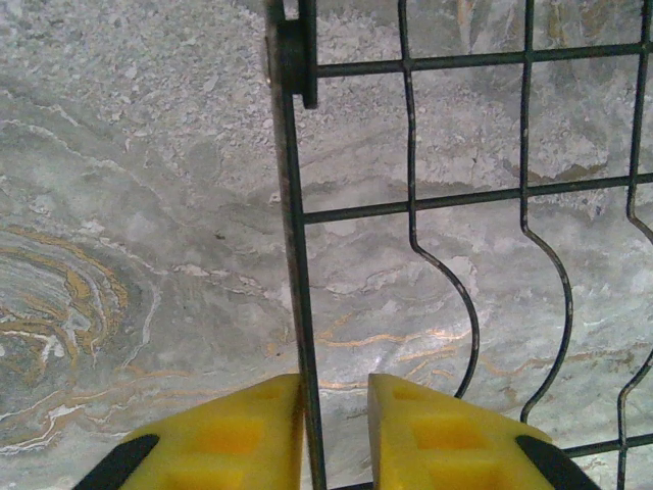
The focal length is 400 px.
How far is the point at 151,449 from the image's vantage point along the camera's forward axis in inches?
2.35

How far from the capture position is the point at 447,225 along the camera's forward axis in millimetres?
139

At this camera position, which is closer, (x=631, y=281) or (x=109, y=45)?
(x=109, y=45)

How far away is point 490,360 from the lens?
0.499 feet

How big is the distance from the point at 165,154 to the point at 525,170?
121 millimetres

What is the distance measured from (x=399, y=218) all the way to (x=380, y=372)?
0.057 metres

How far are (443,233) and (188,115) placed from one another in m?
0.092

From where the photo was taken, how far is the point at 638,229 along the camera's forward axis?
150mm

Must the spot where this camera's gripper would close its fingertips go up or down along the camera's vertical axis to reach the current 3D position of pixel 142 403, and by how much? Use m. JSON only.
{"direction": "down", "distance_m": 0.020}

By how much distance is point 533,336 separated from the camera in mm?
152

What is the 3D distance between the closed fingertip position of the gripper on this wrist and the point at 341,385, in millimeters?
55

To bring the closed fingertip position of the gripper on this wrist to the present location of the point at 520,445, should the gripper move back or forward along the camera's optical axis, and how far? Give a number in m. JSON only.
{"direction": "back", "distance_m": 0.032}

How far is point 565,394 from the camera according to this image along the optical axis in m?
0.159

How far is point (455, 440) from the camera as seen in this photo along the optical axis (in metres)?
0.071

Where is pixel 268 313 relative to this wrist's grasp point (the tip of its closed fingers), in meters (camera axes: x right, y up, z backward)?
(-0.023, 0.012, -0.044)

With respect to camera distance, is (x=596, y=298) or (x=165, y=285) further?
(x=596, y=298)

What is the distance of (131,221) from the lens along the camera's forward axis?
4.94 inches

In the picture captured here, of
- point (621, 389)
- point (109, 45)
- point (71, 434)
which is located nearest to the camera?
point (109, 45)

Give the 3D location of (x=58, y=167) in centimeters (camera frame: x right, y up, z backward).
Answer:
(-8.3, 2.4, -12.0)

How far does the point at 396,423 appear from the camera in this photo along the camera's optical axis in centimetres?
6.8

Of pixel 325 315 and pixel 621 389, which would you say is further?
pixel 621 389

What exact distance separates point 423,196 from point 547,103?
53mm

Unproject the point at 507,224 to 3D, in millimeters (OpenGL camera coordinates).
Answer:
(63, 8, -142)

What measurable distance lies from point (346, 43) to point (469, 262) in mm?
85

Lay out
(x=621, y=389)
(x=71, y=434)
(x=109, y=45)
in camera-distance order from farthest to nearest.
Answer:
1. (x=621, y=389)
2. (x=71, y=434)
3. (x=109, y=45)

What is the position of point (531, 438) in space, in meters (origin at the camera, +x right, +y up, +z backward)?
(0.031, -0.030, -0.062)

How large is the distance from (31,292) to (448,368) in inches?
5.70
